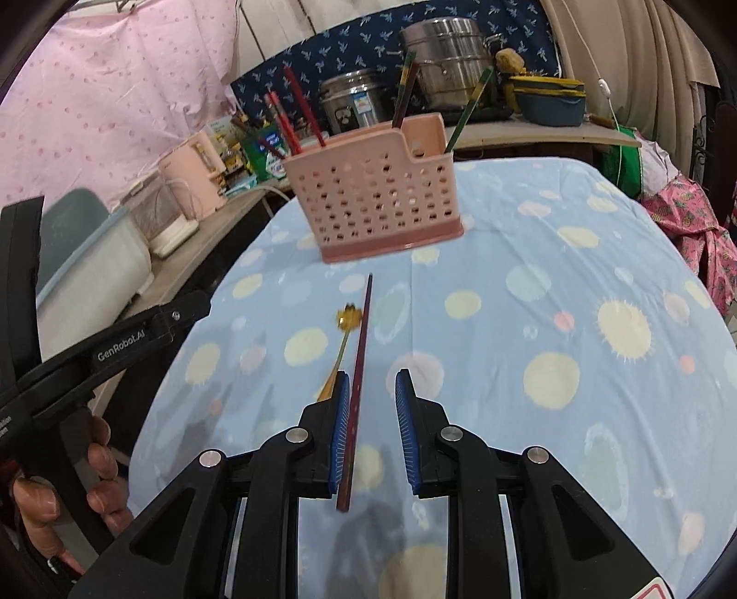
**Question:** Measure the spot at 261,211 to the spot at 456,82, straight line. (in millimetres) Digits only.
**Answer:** 698

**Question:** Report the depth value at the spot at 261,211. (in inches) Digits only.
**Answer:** 30.1

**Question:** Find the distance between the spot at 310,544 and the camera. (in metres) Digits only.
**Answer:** 0.141

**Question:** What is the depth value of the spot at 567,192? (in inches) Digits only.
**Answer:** 13.3

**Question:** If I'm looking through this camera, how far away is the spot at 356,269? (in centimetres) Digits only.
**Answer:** 33.8

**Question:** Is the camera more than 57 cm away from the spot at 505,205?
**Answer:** No.

